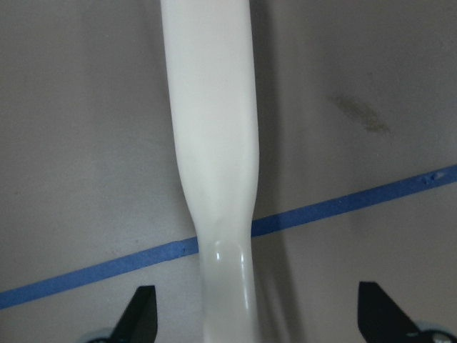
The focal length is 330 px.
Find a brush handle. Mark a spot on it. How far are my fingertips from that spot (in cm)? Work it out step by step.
Where the fingertips would meet: pixel (254, 291), depth ≈ 16.0 cm
Brush handle: pixel (207, 32), depth ≈ 14.3 cm
Ahead = object depth − fingertip depth = 14.3 − 16.0 = -1.7 cm
Right of the fingertips ≈ -2.1 cm
Down from the fingertips ≈ -11.7 cm
Straight-line distance = √(ahead² + right² + down²) = √((-1.7)² + (-2.1)² + (-11.7)²) = 12.0 cm
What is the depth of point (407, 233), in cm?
20.1
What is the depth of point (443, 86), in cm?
19.9
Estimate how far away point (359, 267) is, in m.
0.202
